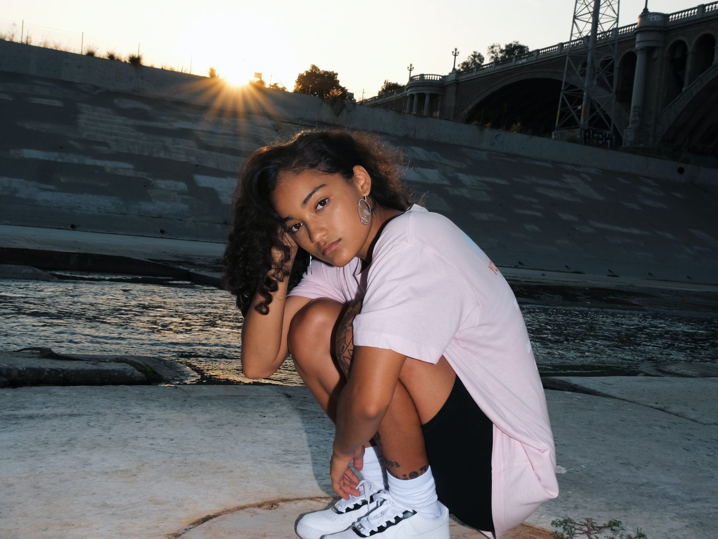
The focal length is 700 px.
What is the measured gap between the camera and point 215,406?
2.44m

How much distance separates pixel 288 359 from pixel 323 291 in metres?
2.18

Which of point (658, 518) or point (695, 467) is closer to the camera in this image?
point (658, 518)

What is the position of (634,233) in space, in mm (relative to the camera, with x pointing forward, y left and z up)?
(16026, -6314, 825)

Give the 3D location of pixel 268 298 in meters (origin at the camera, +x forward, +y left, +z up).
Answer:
(1.82, 0.23, -0.07)

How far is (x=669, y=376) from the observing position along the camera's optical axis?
13.0ft

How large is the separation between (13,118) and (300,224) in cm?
1286

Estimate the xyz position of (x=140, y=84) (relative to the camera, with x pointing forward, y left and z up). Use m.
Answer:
(16.22, 4.99, 4.23)

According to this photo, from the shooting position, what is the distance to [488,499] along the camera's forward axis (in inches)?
58.8

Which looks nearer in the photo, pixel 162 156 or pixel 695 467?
pixel 695 467

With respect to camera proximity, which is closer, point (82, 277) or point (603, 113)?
point (82, 277)

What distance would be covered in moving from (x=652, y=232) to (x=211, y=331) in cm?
1446

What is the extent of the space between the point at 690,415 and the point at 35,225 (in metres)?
9.55

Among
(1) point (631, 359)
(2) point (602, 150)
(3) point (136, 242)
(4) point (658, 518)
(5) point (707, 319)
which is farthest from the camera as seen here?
(2) point (602, 150)

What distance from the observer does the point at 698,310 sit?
8.58 m

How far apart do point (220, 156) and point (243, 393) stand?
1163 centimetres

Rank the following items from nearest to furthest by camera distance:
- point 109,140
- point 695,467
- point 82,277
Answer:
point 695,467
point 82,277
point 109,140

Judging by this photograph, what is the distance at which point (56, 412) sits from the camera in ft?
7.17

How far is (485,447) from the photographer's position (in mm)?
1488

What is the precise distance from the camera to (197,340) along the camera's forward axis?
159 inches

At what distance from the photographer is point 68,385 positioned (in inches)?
107

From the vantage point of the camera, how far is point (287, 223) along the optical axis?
1625mm

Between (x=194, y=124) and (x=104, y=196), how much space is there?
447 centimetres
